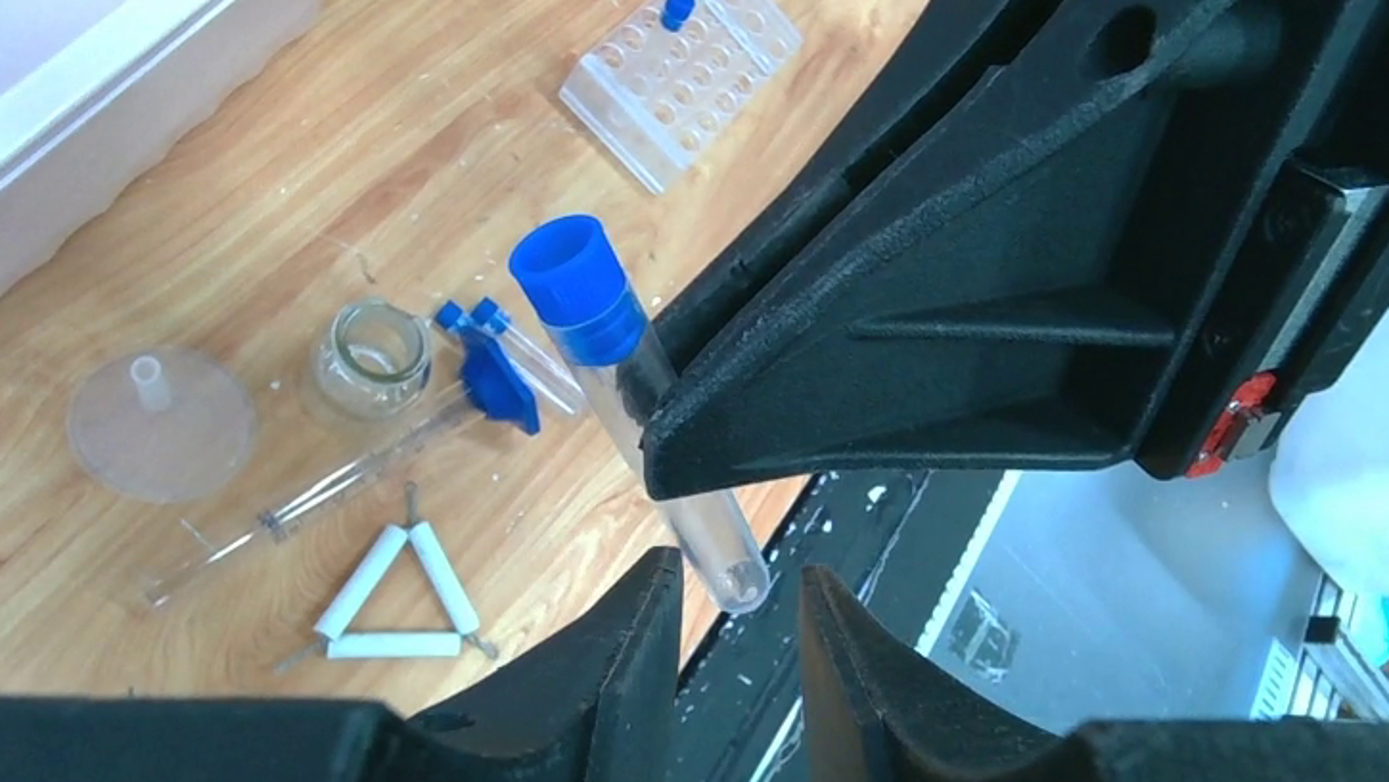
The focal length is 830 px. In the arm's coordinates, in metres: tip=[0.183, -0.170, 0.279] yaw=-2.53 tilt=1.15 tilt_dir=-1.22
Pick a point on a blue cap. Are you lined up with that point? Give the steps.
Blue cap: pixel (569, 275)
Where the gripper would land if lowered vertically: (734, 569)
Offset right in the image ≈ -0.045 m
Offset up in the image ≈ 0.029 m
Image right, in the arm's axes = (cos(yaw), sin(yaw)) = (cos(-2.53), sin(-2.53)) = (-0.819, -0.574)
Image up, in the arm's axes = (-sin(yaw), cos(yaw)) = (0.574, -0.819)
Move = offset right × image right + offset up × image up = -0.045 × (-0.819, -0.574) + 0.029 × (0.574, -0.819) = (0.054, 0.002) m
Goal = tip + move = (0.183, -0.170) + (0.054, 0.002) = (0.237, -0.168) m
Length of the move = √(0.054² + 0.002²) = 0.054 m
Lined up (within 0.02 m)? 0.054 ≥ 0.02, so no
